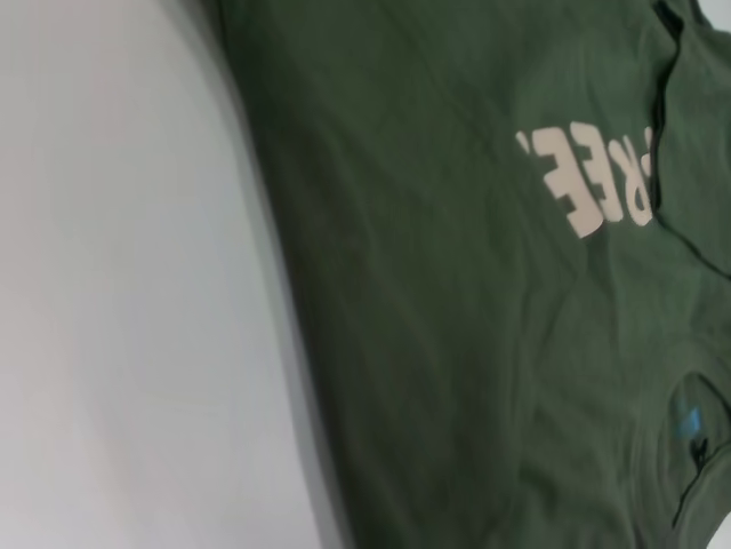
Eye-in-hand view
<question>So how far away from us is the shirt @ (480, 296) in this picture? A rough figure will do. Don't use digits.</question>
<answer>two hundred fifty-nine millimetres</answer>
<question>Is the spot at (447, 96) nearer to the camera than the spot at (588, 125), or the other way round?</question>
<answer>the spot at (447, 96)</answer>
<question>What distance is the spot at (123, 142) from the camera at? A rough figure will do. Don't use digits.</question>
<answer>one hundred eighty millimetres</answer>
<question>What's the distance to the spot at (173, 427) from the camera position? A rough figure will do. Don't use digits.</question>
<answer>one hundred seventy-four millimetres</answer>
